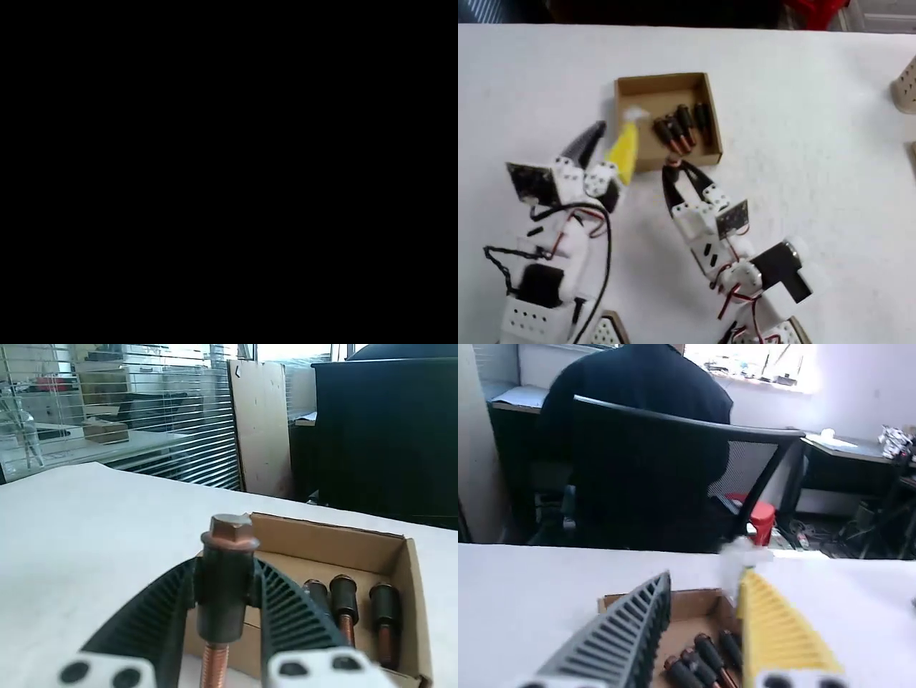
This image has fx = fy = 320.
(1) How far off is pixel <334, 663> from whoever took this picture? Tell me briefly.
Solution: I'd estimate 76 mm.
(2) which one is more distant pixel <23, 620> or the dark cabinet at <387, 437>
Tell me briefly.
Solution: The more distant is the dark cabinet at <387, 437>.
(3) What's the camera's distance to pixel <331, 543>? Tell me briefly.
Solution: Roughly 299 mm.
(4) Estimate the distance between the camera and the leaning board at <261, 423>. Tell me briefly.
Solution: 1162 mm.
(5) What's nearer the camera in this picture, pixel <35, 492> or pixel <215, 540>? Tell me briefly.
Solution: It looks like pixel <215, 540> is nearer.
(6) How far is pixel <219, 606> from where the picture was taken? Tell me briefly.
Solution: Around 118 mm.
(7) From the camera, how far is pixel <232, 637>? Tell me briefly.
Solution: About 123 mm from the camera.
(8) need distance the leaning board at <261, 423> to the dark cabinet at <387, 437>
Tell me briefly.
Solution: The distance is about 575 mm.
